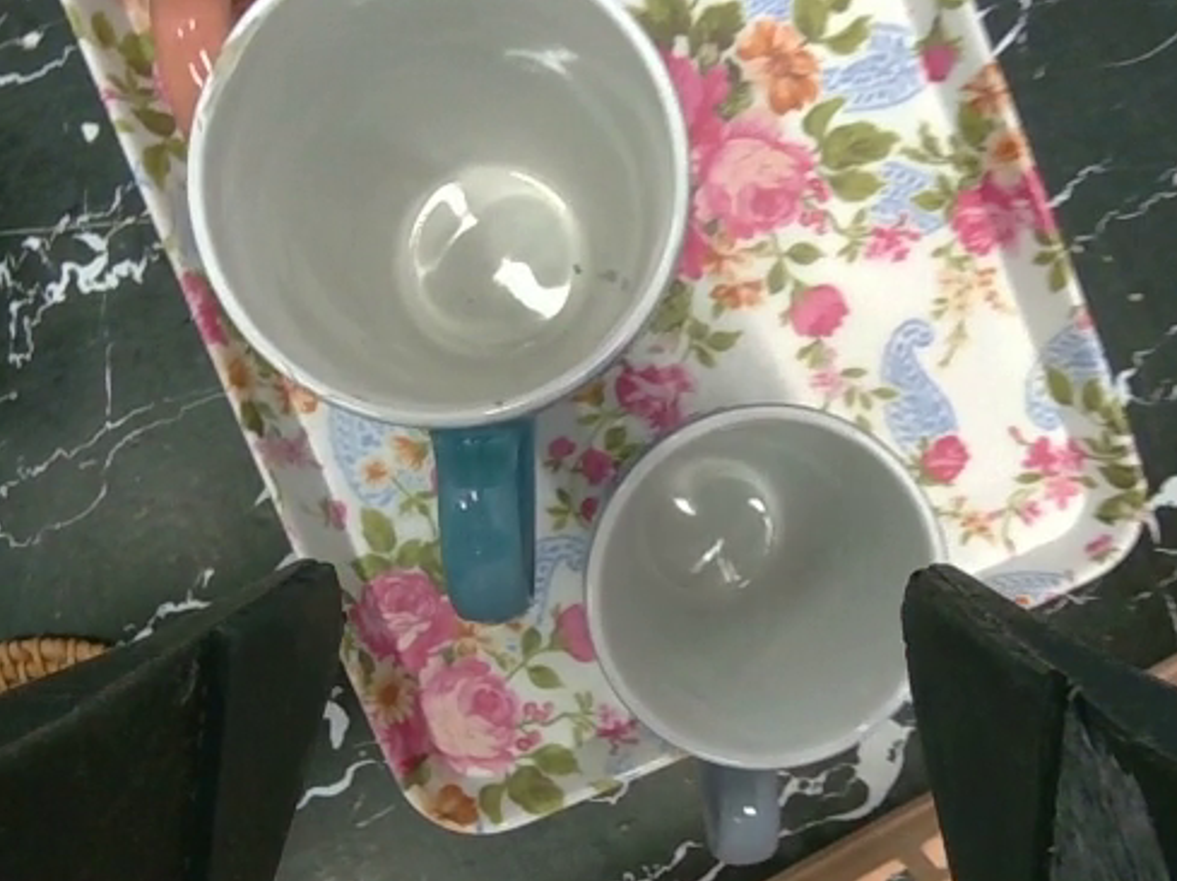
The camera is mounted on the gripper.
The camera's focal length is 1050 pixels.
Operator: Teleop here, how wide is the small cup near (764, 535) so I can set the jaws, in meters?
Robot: approximately 0.066m
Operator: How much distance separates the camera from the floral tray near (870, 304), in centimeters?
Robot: approximately 28.4cm
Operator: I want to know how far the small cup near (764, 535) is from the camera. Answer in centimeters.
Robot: approximately 27.6cm
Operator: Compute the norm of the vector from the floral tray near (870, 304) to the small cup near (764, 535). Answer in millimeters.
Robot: approximately 69mm
